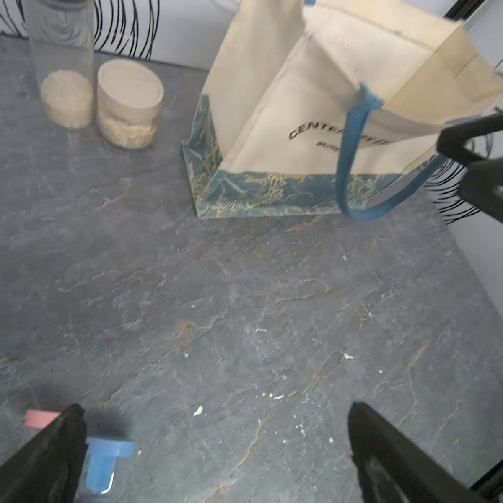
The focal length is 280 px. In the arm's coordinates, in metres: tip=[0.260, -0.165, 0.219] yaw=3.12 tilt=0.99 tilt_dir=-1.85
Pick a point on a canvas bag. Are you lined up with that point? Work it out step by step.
Canvas bag: pixel (334, 91)
Going straight down, the gripper lands at: (135, 410)
Error right in the image ~ 0.114 m
Error up in the image ~ 0.232 m
Image right, in the arm's axes = (cos(yaw), sin(yaw)) = (cos(3.12), sin(3.12)) = (-1.000, 0.022)
Image up, in the arm's axes = (-sin(yaw), cos(yaw)) = (-0.022, -1.000)
Move = error right * image right + error up * image up = 0.114 * (-1.000, 0.022) + 0.232 * (-0.022, -1.000) = (-0.119, -0.229) m
Target = tip + move = (0.260, -0.165) + (-0.119, -0.229) = (0.141, -0.394) m
Length of the move = sqrt((-0.119)**2 + (-0.229)**2) = 0.258 m
Lined up (within 0.02 m)? 0.258 >= 0.02, so no
